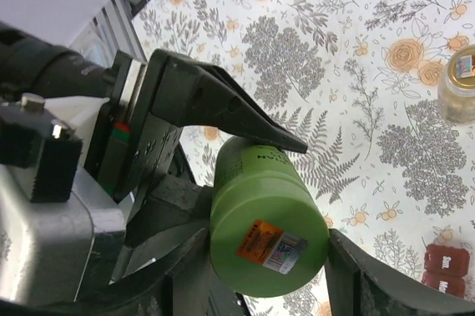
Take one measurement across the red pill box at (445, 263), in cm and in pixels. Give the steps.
Actual size ~ 2.9 cm
Edges: (444, 274), (449, 246)
Size in the image = sqrt((449 - 444)**2 + (274 - 246)**2) = 28 px
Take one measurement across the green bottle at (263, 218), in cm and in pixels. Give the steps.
Actual size ~ 4.7 cm
Edges: (211, 214), (325, 224)
Size in the image = sqrt((325 - 211)**2 + (224 - 214)**2) = 114 px
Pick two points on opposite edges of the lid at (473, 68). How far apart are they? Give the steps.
Actual size ~ 3.6 cm
Edges: (473, 45), (473, 88)
Size in the image = 88 - 45 = 43 px
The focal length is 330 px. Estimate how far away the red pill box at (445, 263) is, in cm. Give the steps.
Distance from the camera = focal length * actual size / size in the image = 330 * 2.9 / 28 = 34.2 cm
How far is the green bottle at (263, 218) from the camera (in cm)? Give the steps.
Distance from the camera = focal length * actual size / size in the image = 330 * 4.7 / 114 = 13.6 cm
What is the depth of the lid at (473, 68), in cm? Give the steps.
Distance from the camera = focal length * actual size / size in the image = 330 * 3.6 / 43 = 27.6 cm
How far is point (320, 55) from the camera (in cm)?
43.2
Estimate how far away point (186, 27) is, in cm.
54.4
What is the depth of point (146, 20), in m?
0.591
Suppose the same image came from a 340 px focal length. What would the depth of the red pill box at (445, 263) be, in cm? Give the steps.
Distance from the camera = focal length * actual size / size in the image = 340 * 2.9 / 28 = 35.2 cm
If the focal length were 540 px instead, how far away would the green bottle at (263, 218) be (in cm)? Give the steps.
Distance from the camera = focal length * actual size / size in the image = 540 * 4.7 / 114 = 22.3 cm
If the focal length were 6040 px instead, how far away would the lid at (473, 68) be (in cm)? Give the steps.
Distance from the camera = focal length * actual size / size in the image = 6040 * 3.6 / 43 = 505.7 cm
